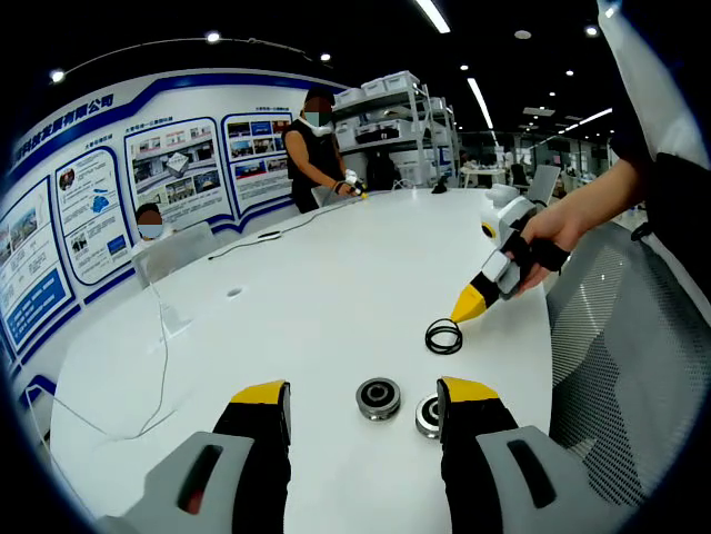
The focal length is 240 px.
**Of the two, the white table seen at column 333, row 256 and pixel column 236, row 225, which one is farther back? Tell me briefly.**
Pixel column 236, row 225.

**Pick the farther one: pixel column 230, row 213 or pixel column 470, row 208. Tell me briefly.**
Pixel column 230, row 213, by depth.

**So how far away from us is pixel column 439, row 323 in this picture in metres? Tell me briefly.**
Estimated at 0.30 meters.

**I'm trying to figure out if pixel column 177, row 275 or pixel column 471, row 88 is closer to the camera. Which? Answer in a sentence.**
The closer one is pixel column 177, row 275.

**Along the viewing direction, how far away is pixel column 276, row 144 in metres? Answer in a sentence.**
Its depth is about 2.21 meters.

